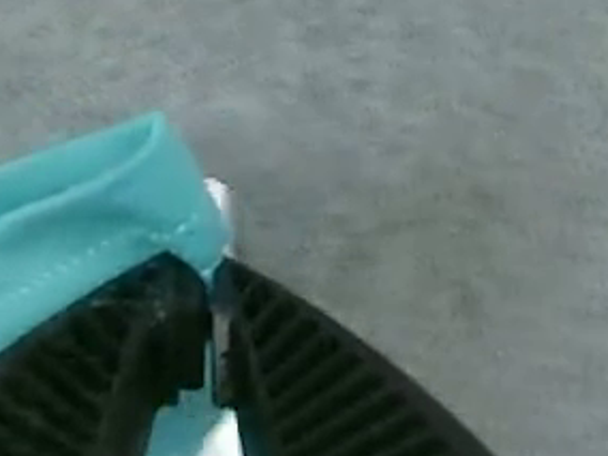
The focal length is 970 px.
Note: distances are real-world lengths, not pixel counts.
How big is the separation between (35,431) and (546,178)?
33.5 cm

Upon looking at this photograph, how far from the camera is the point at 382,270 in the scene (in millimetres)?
363

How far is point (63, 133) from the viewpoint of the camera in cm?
32.6

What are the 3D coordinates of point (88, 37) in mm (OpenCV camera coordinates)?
(-76, -67, 338)

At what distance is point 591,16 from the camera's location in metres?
0.439

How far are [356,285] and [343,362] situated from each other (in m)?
0.244

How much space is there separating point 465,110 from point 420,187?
0.139ft

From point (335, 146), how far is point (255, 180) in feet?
0.120

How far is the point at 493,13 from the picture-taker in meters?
0.416

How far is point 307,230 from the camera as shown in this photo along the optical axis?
0.355 meters

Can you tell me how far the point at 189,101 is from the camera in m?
0.348

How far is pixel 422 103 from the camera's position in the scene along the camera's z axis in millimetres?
389

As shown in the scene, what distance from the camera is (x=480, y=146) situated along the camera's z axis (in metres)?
0.396

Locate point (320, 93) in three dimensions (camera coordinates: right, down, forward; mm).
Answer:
(6, -52, 371)

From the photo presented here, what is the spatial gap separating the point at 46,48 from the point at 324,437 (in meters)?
0.259

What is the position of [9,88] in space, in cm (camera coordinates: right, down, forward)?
(-9.9, -4.7, 32.2)

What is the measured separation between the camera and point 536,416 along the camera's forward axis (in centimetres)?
37.5

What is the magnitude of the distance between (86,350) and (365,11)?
0.979 feet
